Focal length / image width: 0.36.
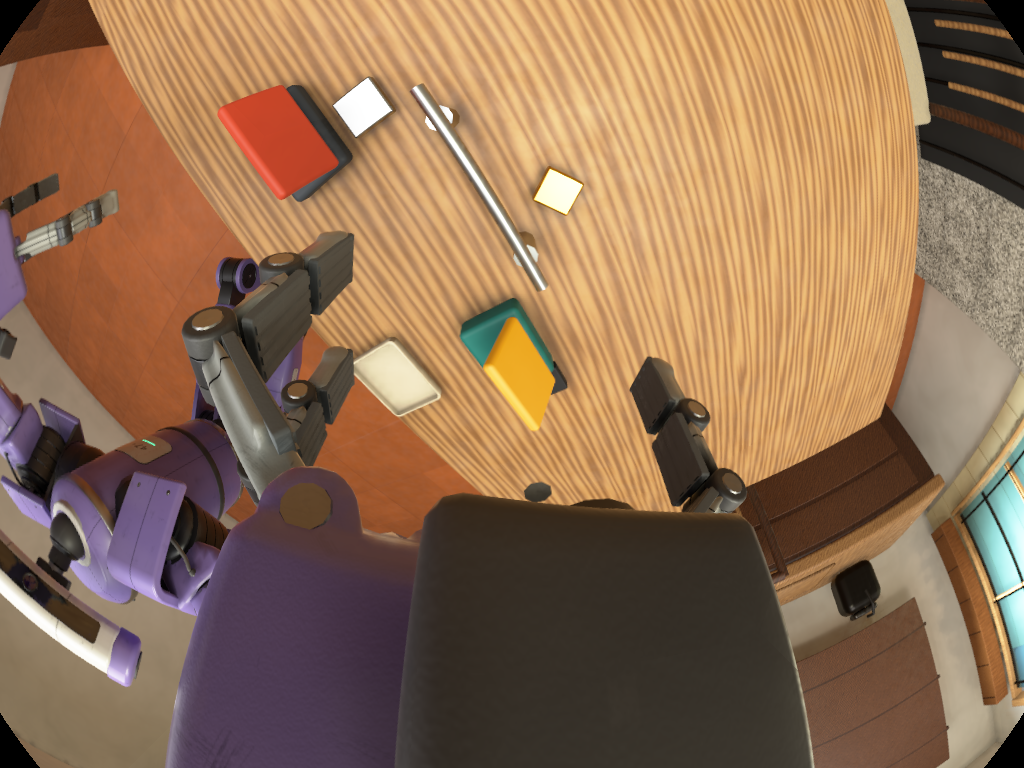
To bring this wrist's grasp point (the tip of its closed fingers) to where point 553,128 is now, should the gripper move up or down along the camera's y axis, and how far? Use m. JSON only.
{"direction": "up", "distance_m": 0.270}

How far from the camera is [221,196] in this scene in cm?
35.6

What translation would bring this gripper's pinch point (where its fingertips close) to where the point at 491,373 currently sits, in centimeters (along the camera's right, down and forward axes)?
(-1.8, 0.6, 24.4)

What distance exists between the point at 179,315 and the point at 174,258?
32.8cm

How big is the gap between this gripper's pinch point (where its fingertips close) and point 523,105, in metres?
0.337

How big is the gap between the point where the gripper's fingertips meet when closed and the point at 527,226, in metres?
0.322

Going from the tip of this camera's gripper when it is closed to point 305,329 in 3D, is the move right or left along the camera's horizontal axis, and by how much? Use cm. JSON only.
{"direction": "left", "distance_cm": 5.9}

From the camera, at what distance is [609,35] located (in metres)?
0.262

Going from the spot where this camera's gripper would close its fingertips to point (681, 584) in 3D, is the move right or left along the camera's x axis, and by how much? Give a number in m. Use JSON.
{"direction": "right", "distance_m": 0.017}

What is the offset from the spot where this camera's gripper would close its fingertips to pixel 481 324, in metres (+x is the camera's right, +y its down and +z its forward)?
(-0.035, -0.060, 0.319)

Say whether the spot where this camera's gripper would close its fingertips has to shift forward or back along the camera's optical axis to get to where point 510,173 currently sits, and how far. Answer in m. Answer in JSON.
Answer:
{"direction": "forward", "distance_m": 0.225}

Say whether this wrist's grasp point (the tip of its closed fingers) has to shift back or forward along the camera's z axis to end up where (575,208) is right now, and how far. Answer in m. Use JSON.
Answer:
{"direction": "forward", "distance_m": 0.252}

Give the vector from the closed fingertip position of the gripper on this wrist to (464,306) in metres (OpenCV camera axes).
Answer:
(-0.061, -0.090, 0.342)

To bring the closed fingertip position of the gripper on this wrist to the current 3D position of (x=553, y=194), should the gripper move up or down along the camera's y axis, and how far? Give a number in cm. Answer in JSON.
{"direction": "up", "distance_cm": 19.9}

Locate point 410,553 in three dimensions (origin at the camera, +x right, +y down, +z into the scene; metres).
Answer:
(-0.013, 0.021, 0.041)

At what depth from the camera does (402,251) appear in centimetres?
43.9

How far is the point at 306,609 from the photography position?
31 millimetres

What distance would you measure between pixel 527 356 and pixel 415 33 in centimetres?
41.6

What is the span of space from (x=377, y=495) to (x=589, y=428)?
6.474 ft

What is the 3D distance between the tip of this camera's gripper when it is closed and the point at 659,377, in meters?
0.068
